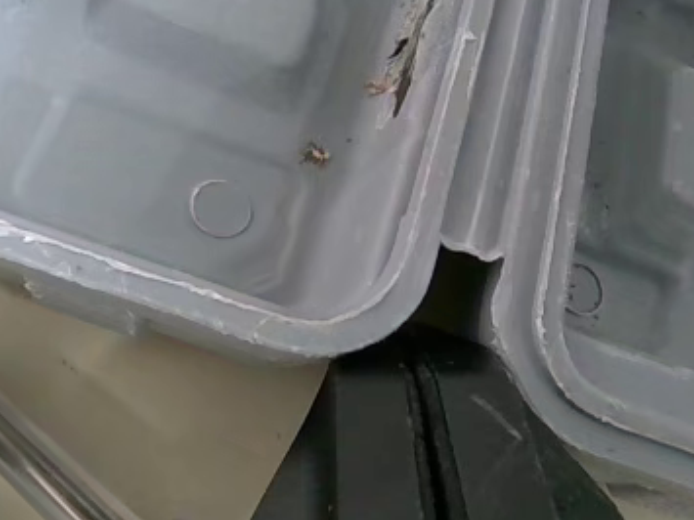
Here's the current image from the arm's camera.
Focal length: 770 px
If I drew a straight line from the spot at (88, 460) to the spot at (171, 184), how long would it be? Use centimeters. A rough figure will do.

That's roughly 4 cm.

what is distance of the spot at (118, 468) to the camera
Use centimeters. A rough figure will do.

Estimated at 10 cm.

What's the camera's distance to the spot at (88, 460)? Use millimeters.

94 mm from the camera.

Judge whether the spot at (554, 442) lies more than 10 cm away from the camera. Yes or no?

No.

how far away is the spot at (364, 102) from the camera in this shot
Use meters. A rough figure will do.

The spot at (364, 102) sits about 0.11 m away.

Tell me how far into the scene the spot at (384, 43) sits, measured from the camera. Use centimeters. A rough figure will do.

The spot at (384, 43) sits about 11 cm away.

